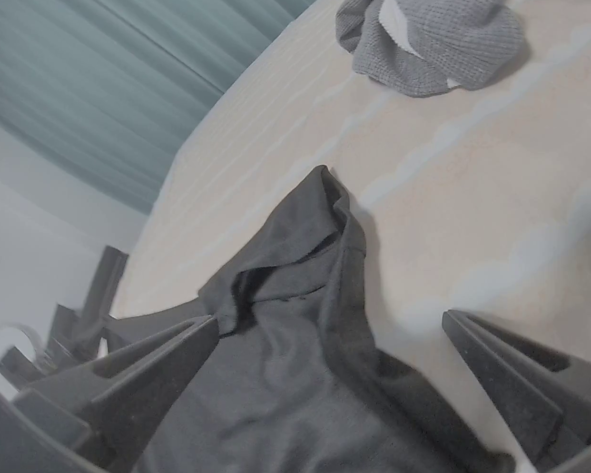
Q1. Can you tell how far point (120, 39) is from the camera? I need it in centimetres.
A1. 95.7

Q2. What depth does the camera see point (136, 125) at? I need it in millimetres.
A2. 1471

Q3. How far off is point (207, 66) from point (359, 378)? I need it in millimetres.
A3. 1551

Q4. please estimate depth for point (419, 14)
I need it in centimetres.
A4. 9.4

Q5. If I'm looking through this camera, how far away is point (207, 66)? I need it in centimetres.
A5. 115.4

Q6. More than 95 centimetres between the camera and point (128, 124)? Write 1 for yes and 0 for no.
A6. 1

